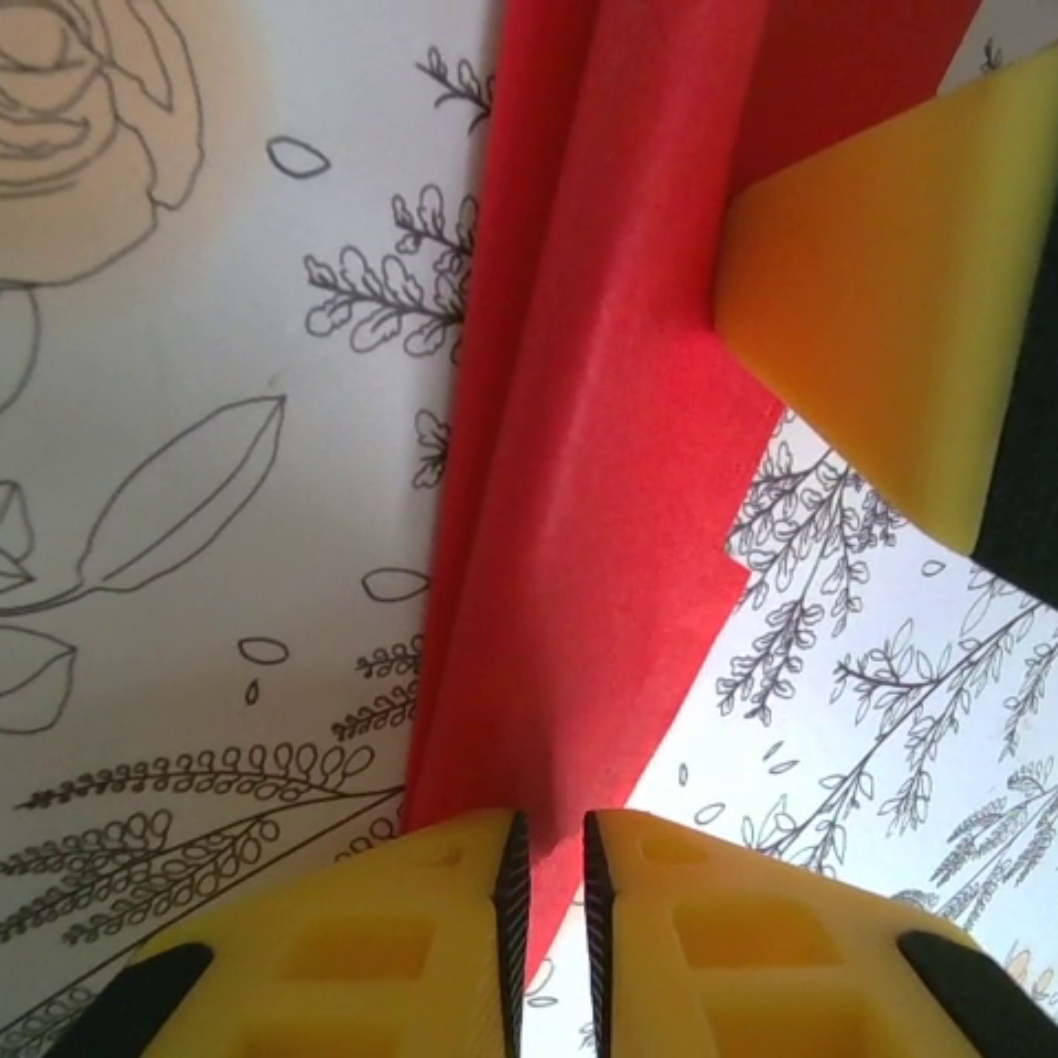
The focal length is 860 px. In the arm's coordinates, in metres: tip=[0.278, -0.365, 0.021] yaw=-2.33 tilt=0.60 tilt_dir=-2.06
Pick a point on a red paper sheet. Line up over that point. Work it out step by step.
Red paper sheet: pixel (611, 428)
Spot straight below the gripper: (541, 831)
Offset right in the image ≈ 0.008 m
Offset up in the image ≈ 0.045 m
Image right, in the arm's axes = (cos(yaw), sin(yaw)) = (cos(-2.33), sin(-2.33)) = (-0.688, -0.725)
Image up, in the arm's axes = (-sin(yaw), cos(yaw)) = (0.725, -0.688)
Move = offset right · image right + offset up · image up = 0.008 · (-0.688, -0.725) + 0.045 · (0.725, -0.688) = (0.027, -0.037) m
Goal = tip + move = (0.278, -0.365) + (0.027, -0.037) = (0.305, -0.402) m
Distance to move = √(0.027² + (-0.037)²) = 0.046 m
Lined up before moving (within 0.02 m)? 0.046 ≥ 0.02, so no
